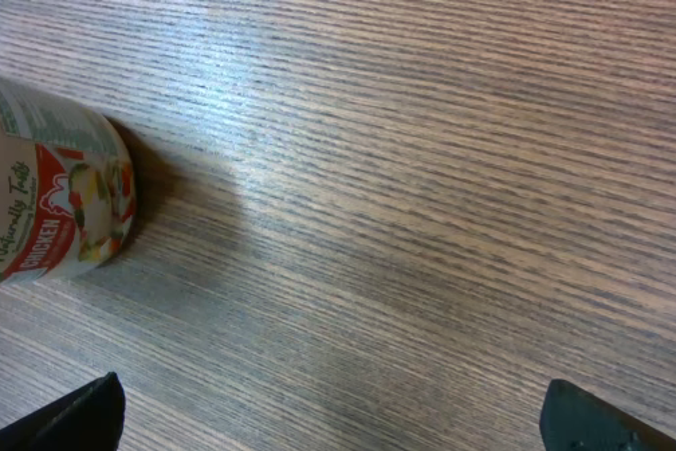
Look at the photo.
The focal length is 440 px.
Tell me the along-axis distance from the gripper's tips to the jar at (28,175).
4.4 centimeters in the pointing direction.
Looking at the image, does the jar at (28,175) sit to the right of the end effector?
no
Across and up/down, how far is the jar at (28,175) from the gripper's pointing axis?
Go 8.4 centimeters left and 3.8 centimeters up.
